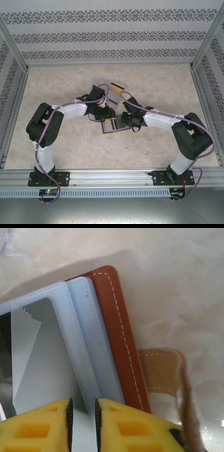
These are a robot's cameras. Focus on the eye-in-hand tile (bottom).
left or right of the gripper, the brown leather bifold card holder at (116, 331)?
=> Right.
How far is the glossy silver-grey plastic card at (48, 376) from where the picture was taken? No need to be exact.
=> 11 centimeters.
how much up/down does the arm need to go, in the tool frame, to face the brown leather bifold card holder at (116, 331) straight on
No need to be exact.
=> Up by 3 centimeters.
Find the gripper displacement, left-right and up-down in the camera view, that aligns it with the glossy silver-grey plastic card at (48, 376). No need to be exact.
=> Left by 2 centimeters, then up by 1 centimeter.
